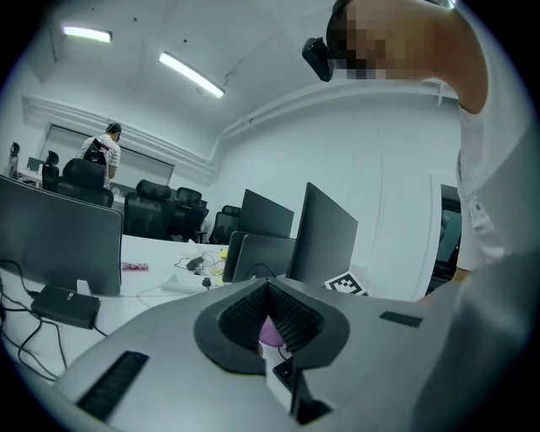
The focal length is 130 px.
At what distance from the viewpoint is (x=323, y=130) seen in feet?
5.159

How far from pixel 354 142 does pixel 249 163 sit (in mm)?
1949

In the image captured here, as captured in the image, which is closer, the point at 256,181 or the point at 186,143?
the point at 256,181

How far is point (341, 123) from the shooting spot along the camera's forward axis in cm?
140.3

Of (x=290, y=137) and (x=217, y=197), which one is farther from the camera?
(x=217, y=197)

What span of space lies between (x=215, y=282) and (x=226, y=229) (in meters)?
1.700

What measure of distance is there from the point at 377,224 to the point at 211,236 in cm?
236.7

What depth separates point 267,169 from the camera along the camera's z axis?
2148mm

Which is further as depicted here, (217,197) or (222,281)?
(217,197)

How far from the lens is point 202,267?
0.626m

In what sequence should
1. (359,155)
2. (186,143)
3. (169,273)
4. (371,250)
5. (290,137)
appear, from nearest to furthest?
(169,273) < (371,250) < (359,155) < (290,137) < (186,143)

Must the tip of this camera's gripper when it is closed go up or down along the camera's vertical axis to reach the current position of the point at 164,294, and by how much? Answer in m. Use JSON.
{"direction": "down", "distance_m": 0.232}

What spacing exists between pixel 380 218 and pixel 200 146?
3.897m

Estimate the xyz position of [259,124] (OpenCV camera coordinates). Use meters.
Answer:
(-0.218, -2.184, 2.672)

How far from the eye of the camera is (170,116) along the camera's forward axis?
2.113 metres

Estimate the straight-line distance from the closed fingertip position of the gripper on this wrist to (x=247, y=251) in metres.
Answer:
0.453

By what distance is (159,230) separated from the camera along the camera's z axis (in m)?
1.127

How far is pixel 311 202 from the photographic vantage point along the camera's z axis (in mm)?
363

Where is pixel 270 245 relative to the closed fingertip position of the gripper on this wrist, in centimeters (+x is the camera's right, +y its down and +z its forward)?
(0.1, 9.8, 52.4)

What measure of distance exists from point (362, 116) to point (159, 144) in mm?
3631

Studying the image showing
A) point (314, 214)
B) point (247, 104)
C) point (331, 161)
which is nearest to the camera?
point (314, 214)

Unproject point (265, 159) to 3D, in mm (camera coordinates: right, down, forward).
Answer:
(-59, -1045, 2242)

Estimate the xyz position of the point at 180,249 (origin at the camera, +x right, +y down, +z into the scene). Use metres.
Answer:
(-0.616, 0.237, 0.770)

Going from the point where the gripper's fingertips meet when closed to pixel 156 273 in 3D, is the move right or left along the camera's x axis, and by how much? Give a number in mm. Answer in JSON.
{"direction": "left", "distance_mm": 492}

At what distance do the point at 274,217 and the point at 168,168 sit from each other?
3.390m

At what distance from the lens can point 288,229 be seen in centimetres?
111.5

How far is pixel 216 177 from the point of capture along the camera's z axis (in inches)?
135.33
